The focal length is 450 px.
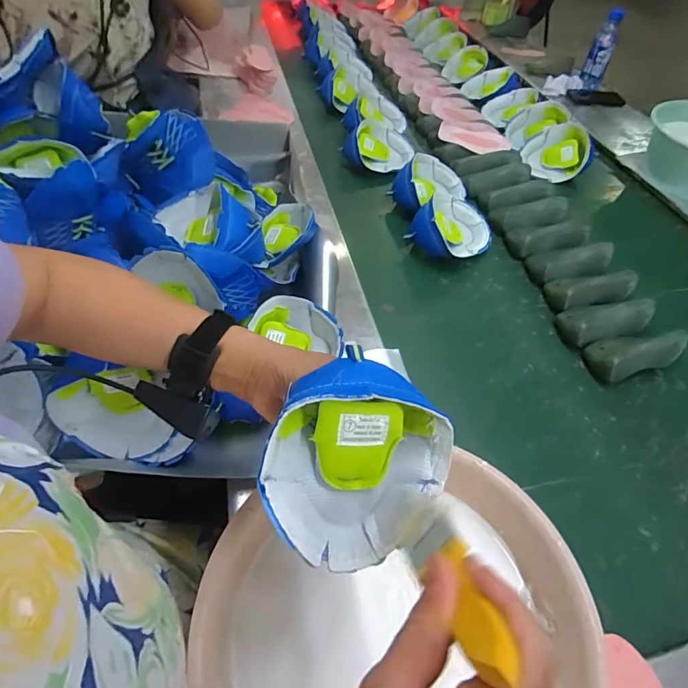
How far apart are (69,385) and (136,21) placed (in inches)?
29.89

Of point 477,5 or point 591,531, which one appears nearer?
point 591,531

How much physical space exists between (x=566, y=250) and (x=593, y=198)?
35.9 cm

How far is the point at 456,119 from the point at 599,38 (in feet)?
2.10

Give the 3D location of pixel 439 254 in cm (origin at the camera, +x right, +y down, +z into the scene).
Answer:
(18.1, -16.9, 84.3)

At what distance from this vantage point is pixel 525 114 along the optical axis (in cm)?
120.5

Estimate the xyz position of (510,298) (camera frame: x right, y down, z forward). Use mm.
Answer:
(308, -86, 828)

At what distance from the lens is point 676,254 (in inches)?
38.29

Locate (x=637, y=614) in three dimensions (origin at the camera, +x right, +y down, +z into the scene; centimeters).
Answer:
(31.9, 29.3, 48.9)

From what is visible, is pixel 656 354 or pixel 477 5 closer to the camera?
pixel 656 354

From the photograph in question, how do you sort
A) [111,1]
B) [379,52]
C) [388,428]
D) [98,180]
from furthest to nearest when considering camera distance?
[379,52]
[111,1]
[98,180]
[388,428]

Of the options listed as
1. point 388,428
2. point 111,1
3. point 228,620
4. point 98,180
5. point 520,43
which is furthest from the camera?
point 520,43

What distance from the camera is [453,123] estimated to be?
116.7cm

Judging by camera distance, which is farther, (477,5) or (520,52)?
(477,5)

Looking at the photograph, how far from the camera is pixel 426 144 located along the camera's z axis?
3.897 ft

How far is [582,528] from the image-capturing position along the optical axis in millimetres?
552

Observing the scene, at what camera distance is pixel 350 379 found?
1.003 ft

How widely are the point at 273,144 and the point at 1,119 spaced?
426mm

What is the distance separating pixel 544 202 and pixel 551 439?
535mm

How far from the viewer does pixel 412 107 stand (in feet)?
4.20

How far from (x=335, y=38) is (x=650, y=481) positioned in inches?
63.59

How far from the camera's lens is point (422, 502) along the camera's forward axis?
325 millimetres

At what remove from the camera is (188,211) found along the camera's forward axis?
0.67m
